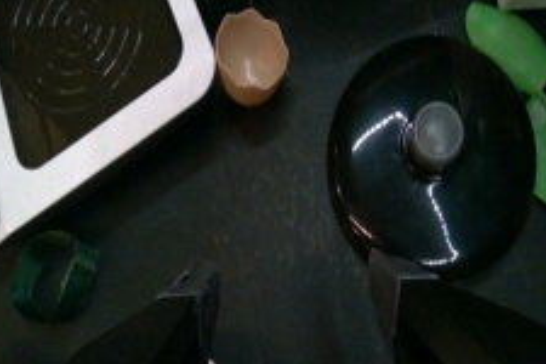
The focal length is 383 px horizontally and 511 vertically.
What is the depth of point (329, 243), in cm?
23.5
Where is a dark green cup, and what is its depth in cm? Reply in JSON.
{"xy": [57, 277], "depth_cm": 24.7}
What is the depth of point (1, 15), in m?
0.257
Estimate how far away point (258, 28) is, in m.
0.242
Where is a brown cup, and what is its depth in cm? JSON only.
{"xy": [253, 59], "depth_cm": 24.3}
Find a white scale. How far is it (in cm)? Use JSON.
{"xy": [74, 45], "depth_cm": 24.6}
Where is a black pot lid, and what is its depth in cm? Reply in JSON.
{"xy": [437, 151], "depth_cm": 20.5}
